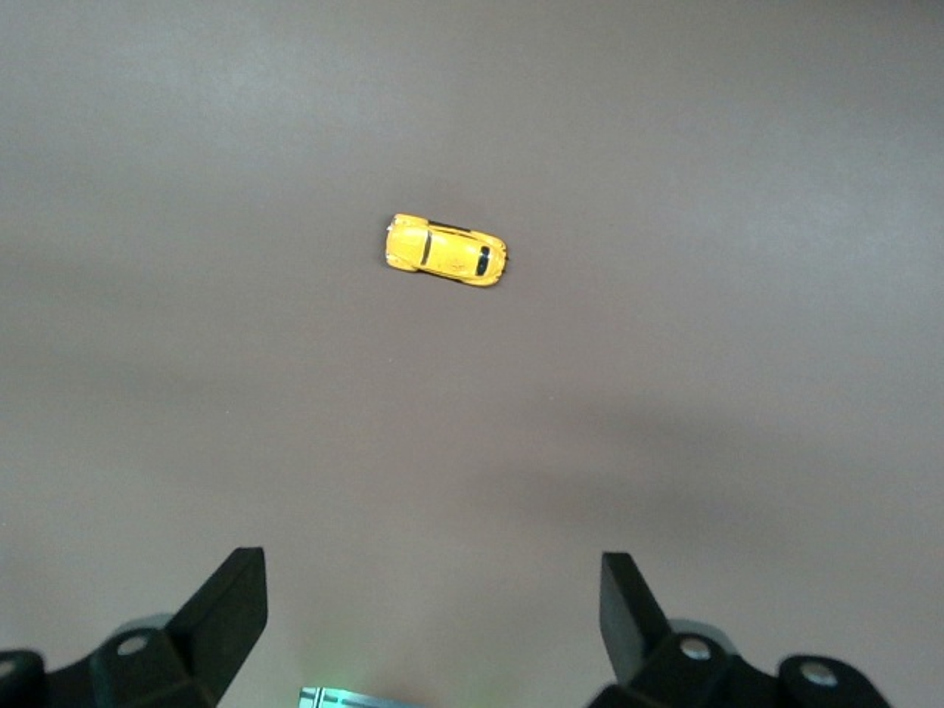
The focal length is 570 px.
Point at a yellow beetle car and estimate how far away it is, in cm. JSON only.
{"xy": [466, 257], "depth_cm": 49.0}
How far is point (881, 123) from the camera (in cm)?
49.9
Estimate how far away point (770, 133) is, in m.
0.501
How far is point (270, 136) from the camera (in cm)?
50.1
